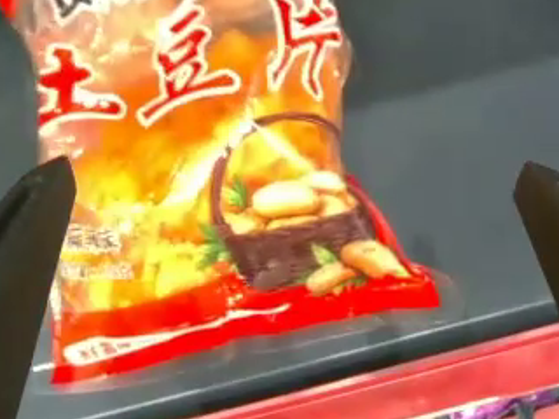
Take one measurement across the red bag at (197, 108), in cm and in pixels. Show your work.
True size ≈ 14.0 cm
Endpoints: (40, 141), (346, 77)
Size in pixels = √((346 − 40)² + (141 − 77)²) = 313 px
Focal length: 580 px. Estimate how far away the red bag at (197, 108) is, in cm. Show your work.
Depth = focal length × true size / size in pixels = 580 × 14.0 / 313 = 25.9 cm
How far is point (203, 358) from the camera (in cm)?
27.1
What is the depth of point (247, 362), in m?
0.269
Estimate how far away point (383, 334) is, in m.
0.269
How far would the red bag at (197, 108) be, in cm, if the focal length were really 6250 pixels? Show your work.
Depth = focal length × true size / size in pixels = 6250 × 14.0 / 313 = 279.6 cm
